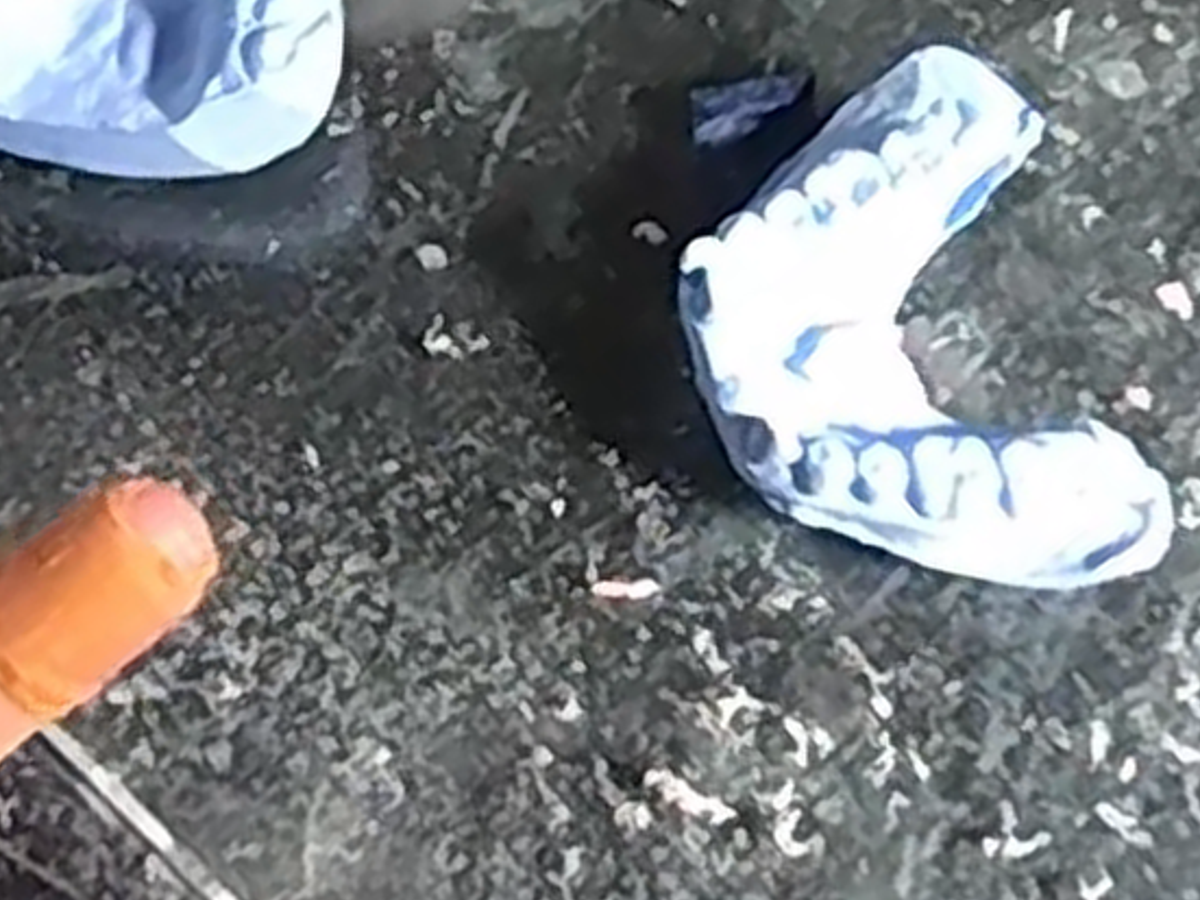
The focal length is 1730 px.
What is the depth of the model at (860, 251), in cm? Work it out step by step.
Opposite edges: (907, 54), (1093, 589)
True size ≈ 8.0 cm
Apparent size = sqrt((1093 - 907)^2 + (589 - 54)^2) = 566 px
Distance from the camera = focal length * true size / apparent size = 1730 * 8.0 / 566 = 24.5 cm
